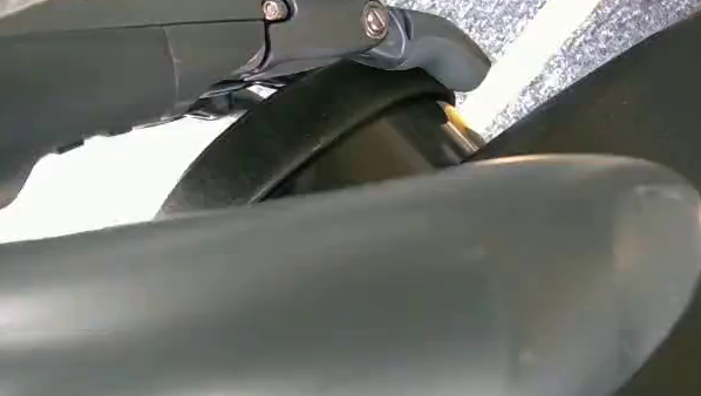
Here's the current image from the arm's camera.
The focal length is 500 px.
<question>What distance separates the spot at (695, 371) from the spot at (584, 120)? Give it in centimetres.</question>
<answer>6.2</answer>
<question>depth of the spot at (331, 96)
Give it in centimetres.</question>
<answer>12.0</answer>
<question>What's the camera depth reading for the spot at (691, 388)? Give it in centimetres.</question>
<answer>10.1</answer>
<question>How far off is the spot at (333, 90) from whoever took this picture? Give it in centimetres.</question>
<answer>12.0</answer>
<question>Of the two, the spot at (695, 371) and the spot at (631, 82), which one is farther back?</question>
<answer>spot at (631, 82)</answer>
